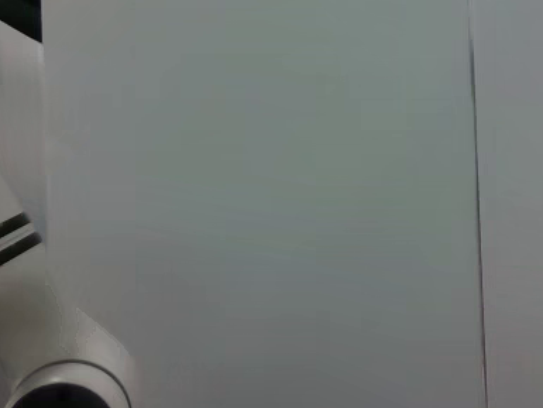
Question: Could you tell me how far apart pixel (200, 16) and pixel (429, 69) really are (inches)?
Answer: 8.6

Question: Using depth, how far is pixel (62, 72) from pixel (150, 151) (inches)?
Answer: 4.5

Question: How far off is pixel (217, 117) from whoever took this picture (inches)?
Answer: 31.3

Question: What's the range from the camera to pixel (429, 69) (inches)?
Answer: 29.7

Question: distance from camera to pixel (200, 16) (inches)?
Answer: 31.3

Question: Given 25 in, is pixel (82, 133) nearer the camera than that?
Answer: no

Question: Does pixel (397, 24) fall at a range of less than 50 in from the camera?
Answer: yes

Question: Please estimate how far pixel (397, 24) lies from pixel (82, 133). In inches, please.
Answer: 12.3

